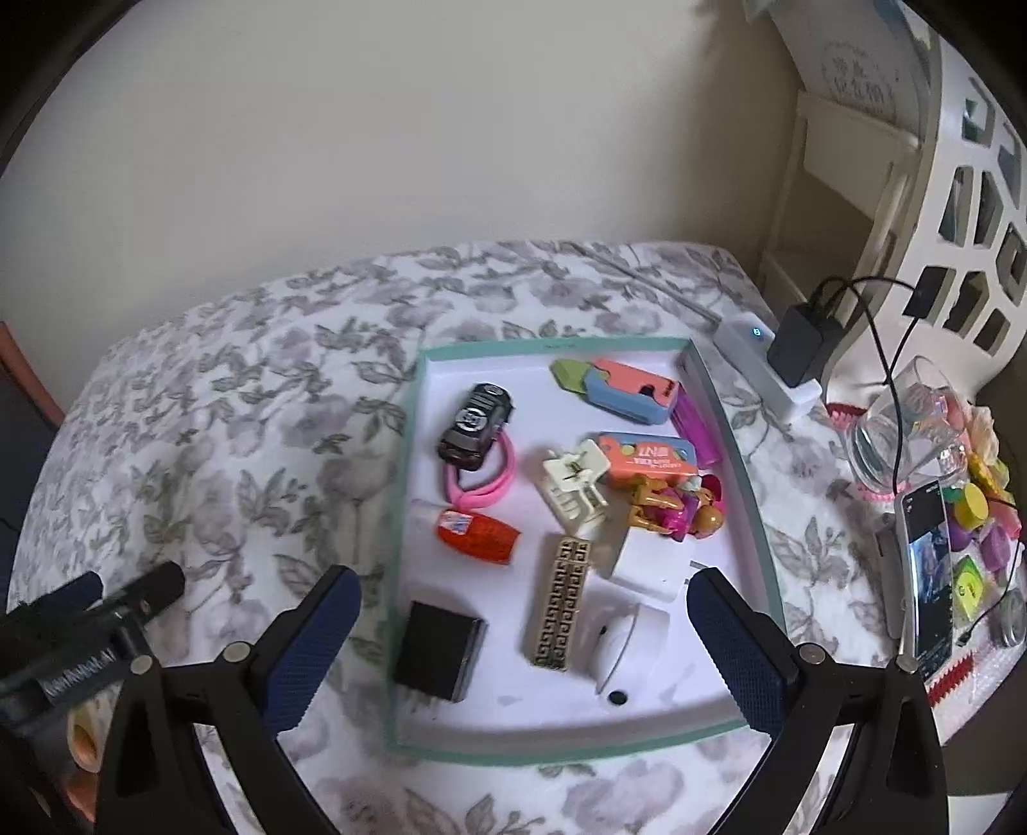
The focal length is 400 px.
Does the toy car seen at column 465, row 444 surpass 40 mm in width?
No

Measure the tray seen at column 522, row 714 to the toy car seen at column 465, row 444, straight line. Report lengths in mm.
166 mm

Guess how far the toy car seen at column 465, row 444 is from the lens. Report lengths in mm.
244 mm

